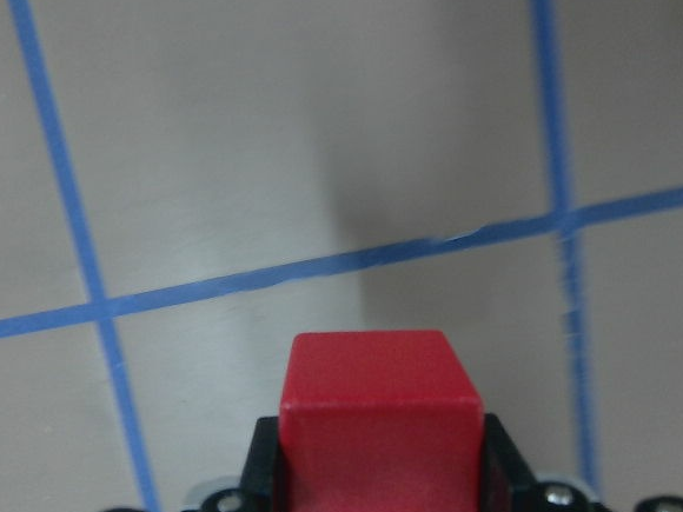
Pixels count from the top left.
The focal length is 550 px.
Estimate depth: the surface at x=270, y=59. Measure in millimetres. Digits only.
258
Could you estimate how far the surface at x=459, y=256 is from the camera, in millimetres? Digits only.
274
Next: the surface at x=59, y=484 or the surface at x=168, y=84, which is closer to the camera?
surface at x=168, y=84
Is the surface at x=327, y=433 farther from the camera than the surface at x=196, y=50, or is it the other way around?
surface at x=196, y=50
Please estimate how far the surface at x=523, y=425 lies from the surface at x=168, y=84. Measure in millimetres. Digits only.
251
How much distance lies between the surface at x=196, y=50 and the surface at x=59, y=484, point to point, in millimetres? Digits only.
252
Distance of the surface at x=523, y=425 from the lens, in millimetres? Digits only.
291
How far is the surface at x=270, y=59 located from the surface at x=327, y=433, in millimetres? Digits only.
187
